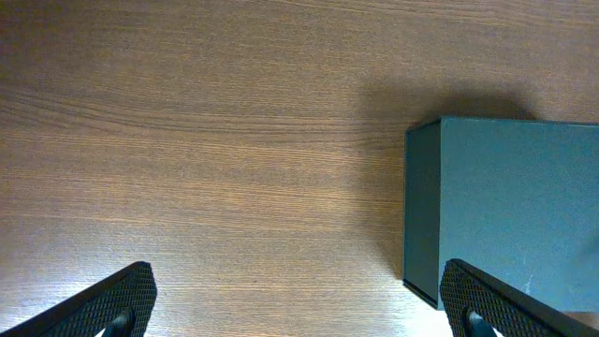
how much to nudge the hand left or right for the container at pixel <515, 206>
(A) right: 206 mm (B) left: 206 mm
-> A
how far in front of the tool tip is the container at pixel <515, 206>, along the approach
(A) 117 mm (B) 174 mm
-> B
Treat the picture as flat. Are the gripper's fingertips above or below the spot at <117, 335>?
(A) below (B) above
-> B
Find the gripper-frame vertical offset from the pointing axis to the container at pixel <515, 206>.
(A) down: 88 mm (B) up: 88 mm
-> A
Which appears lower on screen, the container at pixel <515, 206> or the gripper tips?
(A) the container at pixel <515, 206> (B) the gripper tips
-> B
